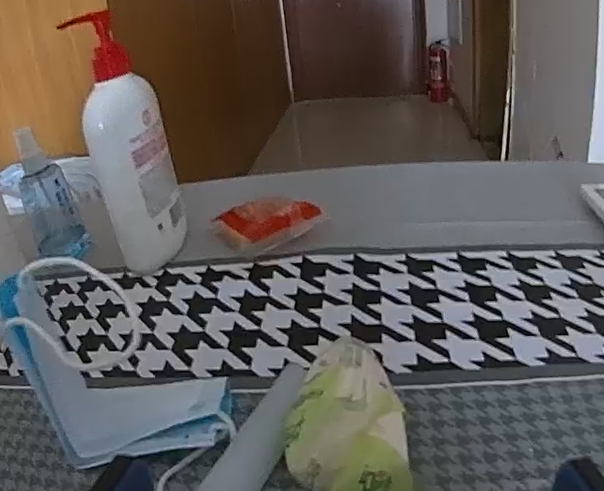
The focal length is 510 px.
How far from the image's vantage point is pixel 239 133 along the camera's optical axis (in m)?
2.496

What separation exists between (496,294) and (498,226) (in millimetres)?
89

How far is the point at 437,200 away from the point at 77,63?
1303 millimetres

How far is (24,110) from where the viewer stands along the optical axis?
1409mm

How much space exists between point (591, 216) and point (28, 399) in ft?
1.426

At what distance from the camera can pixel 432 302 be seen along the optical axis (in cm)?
29.6

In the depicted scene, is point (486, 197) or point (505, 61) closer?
point (486, 197)

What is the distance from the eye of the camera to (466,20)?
2586 mm

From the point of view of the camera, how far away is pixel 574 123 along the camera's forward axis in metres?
1.232

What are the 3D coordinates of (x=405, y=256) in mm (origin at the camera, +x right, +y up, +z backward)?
(71, -7, -344)

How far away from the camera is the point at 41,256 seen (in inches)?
16.33

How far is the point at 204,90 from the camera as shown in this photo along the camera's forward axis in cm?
200.8

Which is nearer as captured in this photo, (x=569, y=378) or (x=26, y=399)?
(x=569, y=378)

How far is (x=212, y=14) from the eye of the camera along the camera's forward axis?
207.4 cm

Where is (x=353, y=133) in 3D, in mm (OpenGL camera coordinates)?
(299, 680, -2971)

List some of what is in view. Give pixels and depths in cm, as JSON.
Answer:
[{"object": "green tissue packet", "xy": [351, 432], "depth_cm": 18.1}, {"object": "pale tube", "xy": [245, 465], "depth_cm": 19.8}]

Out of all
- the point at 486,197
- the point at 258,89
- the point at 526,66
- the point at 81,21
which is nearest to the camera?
the point at 81,21

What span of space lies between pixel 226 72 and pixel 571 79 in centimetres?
156.9
